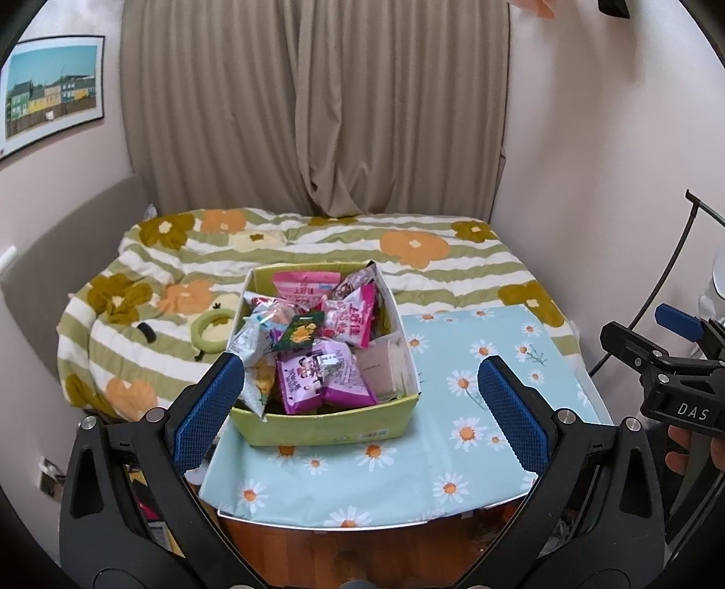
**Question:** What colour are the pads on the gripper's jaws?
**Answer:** The pads are blue.

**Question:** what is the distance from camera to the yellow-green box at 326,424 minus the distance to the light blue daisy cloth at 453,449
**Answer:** -57 mm

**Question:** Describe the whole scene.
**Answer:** An open yellow-green box full of colourful packets sits on a light blue surface printed with daisies. Behind it is a bed with a striped, flowered quilt, with closed beige curtains beyond and a framed picture on the left wall. Black gripper jaws reach in from the bottom, and part of another black device marked DAS is at the right.

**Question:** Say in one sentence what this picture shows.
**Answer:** A gripper's two jaws are held open in front of a box of packaged snacks in a bedroom.

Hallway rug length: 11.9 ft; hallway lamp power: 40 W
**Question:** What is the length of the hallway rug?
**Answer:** 11.9 ft

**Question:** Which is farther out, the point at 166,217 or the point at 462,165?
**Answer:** the point at 462,165

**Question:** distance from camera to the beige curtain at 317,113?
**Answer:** 1192 mm

